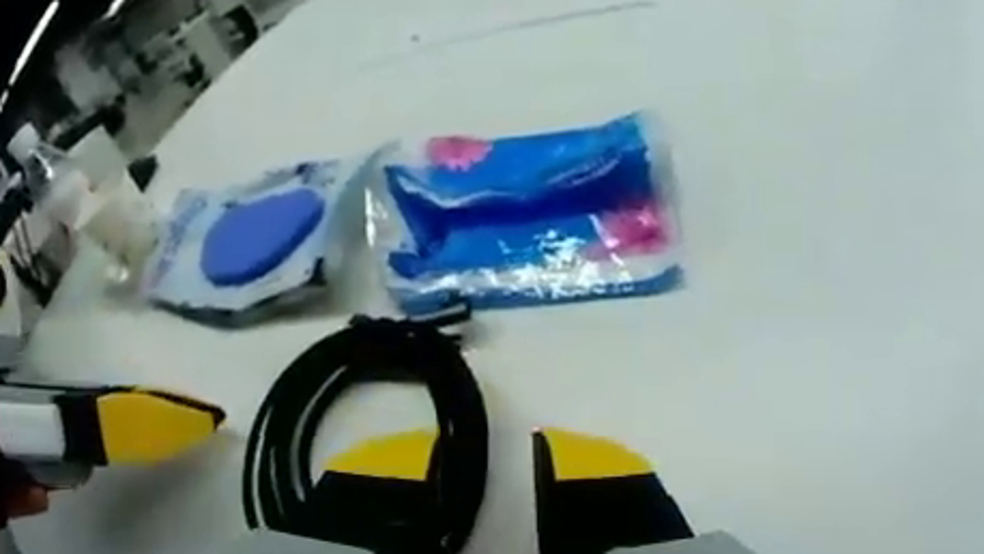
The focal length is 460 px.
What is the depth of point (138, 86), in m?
3.690
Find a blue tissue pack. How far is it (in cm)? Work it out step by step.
Location: (559, 215)
Edge pixels: (368, 235), (673, 200)
Size in the image = sqrt((673 - 368)^2 + (235 - 200)^2) = 307 px
Actual size: about 14.1 cm
Depth = focal length * actual size / size in the image = 460 * 14.1 / 307 = 21.1 cm
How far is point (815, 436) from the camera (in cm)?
10.4
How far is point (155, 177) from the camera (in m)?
0.503
